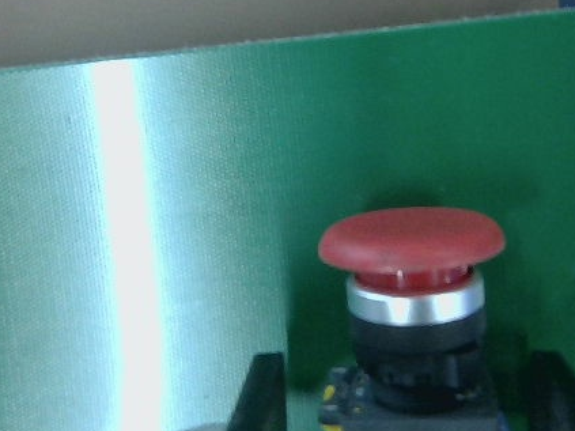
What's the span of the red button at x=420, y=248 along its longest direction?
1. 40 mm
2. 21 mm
1
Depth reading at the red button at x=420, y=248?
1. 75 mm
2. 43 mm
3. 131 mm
3
